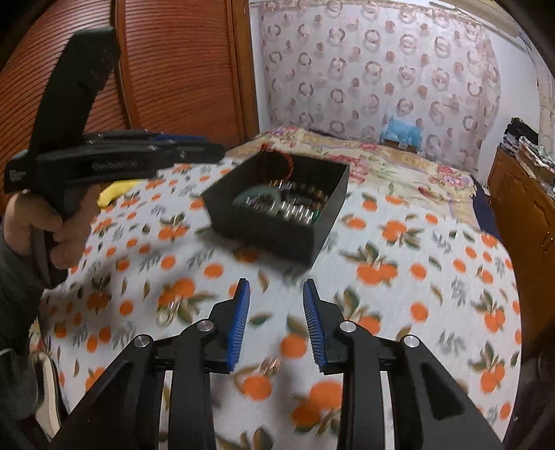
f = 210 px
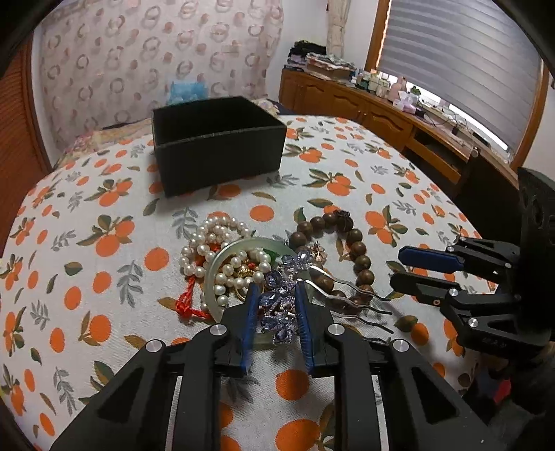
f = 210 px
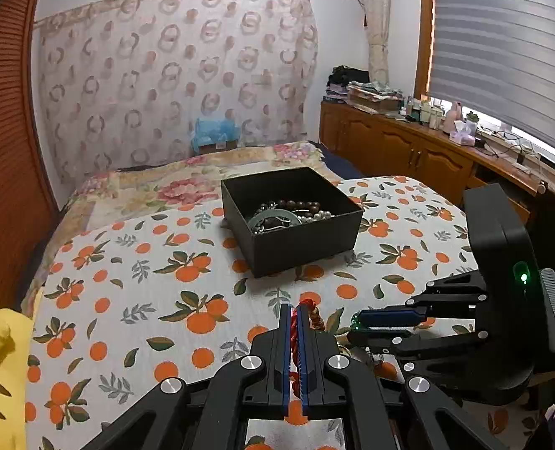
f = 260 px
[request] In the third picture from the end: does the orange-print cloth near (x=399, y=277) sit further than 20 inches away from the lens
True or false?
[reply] False
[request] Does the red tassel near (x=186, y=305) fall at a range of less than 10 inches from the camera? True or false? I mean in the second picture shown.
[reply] True
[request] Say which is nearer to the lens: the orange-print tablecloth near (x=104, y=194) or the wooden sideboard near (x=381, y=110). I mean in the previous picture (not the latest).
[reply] The orange-print tablecloth
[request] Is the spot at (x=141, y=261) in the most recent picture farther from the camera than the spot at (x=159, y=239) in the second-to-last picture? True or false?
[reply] True
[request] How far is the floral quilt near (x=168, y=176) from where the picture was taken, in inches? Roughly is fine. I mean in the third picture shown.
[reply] 48 inches
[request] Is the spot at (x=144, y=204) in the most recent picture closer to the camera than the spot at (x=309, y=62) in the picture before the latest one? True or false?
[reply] True
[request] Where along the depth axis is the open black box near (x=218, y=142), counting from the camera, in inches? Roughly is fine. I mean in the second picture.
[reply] 7 inches
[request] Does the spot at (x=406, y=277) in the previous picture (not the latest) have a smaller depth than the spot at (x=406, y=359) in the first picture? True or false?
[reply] False
